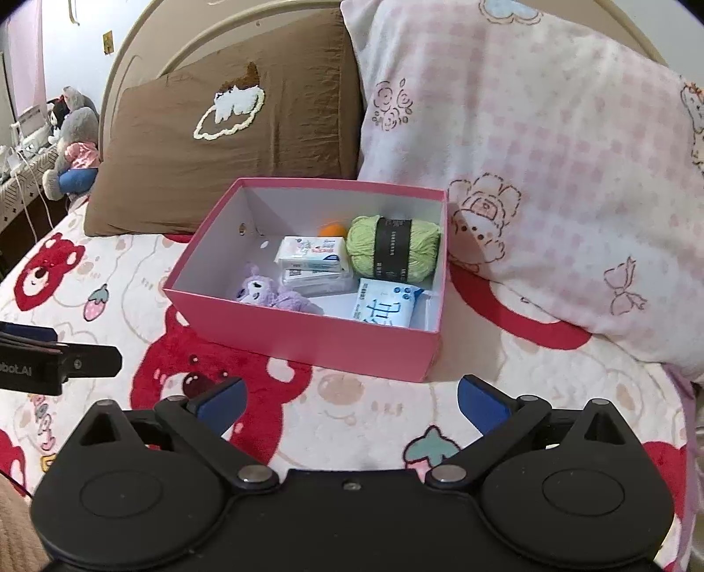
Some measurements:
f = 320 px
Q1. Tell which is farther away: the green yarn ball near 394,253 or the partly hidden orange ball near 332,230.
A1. partly hidden orange ball

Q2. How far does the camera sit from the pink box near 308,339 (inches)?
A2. 12.1

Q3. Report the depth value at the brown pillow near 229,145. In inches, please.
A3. 16.7

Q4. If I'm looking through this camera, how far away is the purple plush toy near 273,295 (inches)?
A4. 14.8

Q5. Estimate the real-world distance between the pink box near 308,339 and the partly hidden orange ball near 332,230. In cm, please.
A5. 18.5

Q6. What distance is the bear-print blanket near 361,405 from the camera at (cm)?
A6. 32.3

